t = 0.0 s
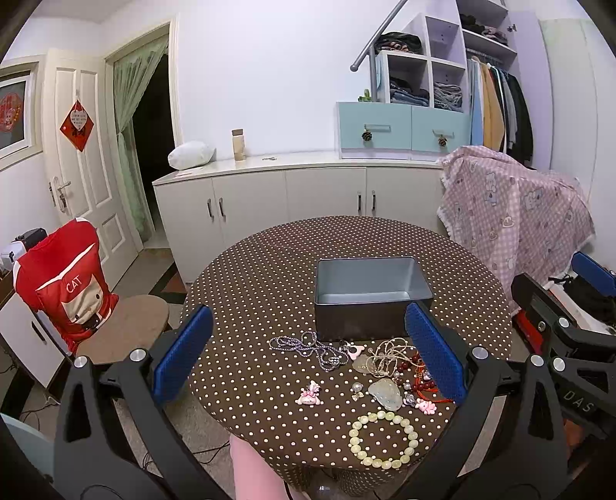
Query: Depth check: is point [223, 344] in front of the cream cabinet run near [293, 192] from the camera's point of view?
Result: yes
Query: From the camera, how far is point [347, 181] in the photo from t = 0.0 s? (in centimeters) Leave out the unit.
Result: 106.0
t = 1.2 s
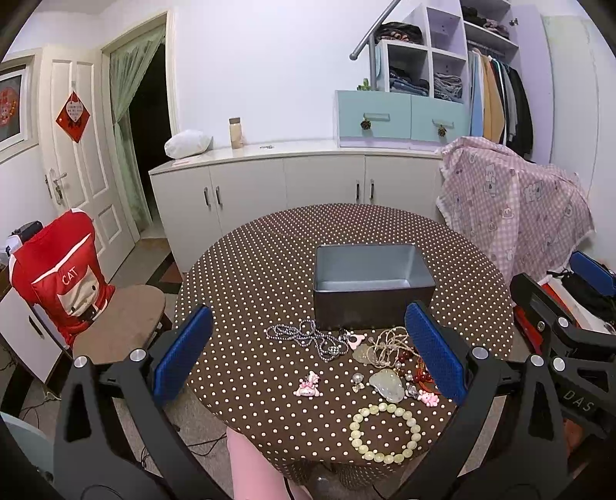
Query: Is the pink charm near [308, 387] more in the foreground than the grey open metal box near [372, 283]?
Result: yes
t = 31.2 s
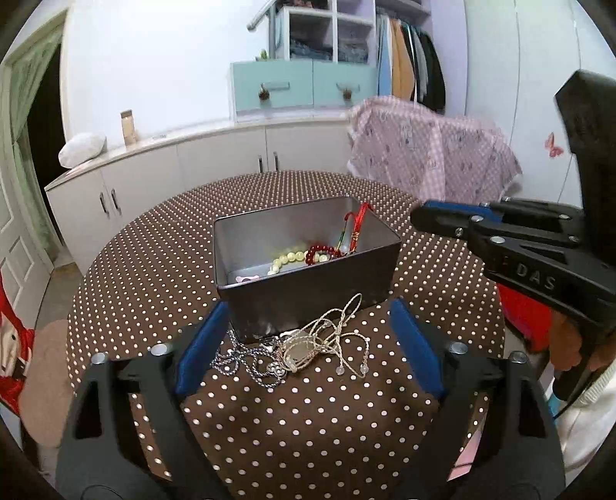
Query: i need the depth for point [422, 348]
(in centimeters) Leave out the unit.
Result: 7.2
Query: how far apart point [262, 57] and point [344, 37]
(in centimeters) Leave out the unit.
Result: 47.2
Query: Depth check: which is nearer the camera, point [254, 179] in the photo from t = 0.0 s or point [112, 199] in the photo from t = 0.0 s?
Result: point [254, 179] in the photo from t = 0.0 s
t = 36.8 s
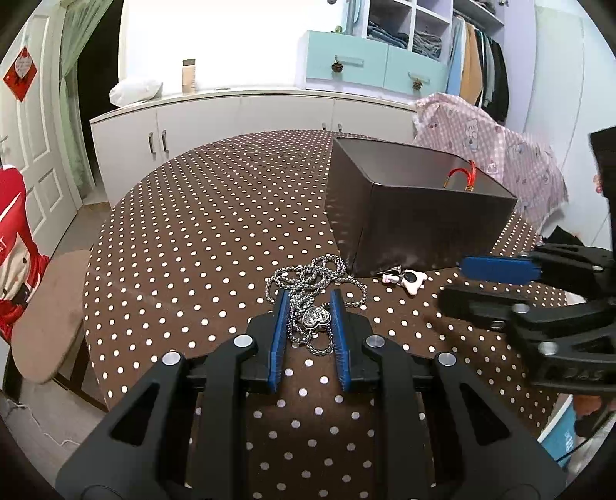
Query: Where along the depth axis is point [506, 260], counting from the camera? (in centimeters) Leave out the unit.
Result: 11.1
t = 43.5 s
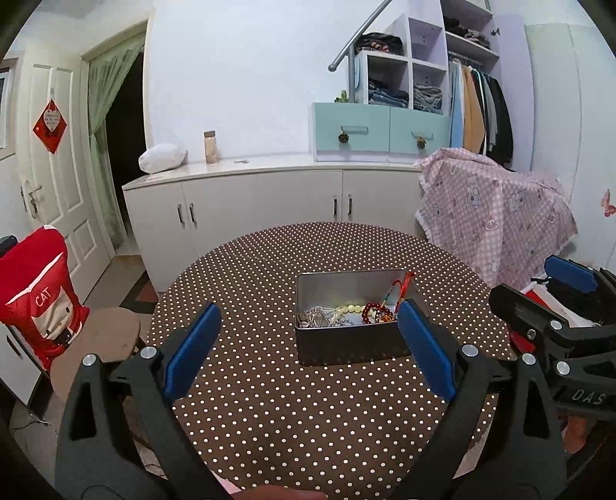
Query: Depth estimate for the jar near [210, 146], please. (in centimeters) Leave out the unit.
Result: 121.1
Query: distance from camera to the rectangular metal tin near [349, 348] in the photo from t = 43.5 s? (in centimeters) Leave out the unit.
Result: 21.9
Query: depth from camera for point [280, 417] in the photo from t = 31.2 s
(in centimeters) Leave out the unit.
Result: 12.3
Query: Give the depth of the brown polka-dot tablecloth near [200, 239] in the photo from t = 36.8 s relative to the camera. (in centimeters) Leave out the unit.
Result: 16.8
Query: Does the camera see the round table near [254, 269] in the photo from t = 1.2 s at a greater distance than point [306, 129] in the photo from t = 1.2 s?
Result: no
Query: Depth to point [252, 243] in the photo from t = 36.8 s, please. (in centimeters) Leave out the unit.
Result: 16.9
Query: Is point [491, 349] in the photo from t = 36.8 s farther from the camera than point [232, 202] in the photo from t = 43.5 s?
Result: no
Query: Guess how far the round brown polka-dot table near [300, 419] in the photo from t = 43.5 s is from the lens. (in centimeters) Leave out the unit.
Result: 17.8
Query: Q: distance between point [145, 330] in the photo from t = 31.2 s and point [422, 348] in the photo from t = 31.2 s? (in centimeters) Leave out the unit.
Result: 22.2
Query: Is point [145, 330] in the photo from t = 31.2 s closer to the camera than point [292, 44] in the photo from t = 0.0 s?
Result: yes
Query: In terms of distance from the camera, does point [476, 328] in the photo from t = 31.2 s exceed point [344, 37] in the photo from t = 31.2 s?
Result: no
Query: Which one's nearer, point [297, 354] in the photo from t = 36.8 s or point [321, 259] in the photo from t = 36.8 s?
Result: point [297, 354] in the photo from t = 36.8 s
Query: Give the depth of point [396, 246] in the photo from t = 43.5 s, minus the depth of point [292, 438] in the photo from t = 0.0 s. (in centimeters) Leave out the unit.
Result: 30.8
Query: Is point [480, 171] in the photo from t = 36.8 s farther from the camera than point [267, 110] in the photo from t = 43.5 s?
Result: no
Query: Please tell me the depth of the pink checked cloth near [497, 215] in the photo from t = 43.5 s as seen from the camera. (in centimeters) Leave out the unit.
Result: 63.1
